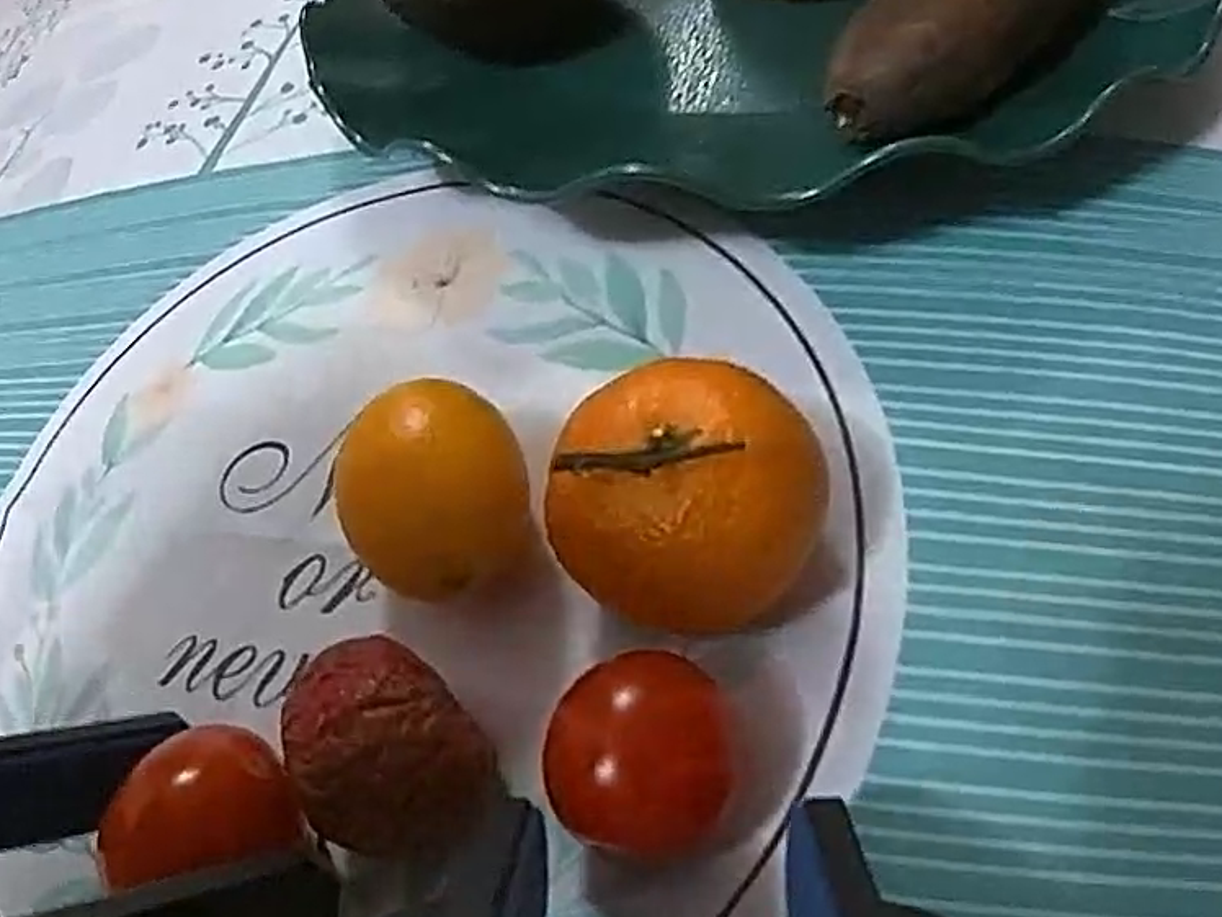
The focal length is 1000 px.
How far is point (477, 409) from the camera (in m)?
0.15
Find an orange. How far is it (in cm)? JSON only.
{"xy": [682, 499], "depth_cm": 12.7}
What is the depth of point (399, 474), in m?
0.14
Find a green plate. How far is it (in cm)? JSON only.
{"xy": [701, 93], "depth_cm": 20.6}
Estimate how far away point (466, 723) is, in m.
0.14
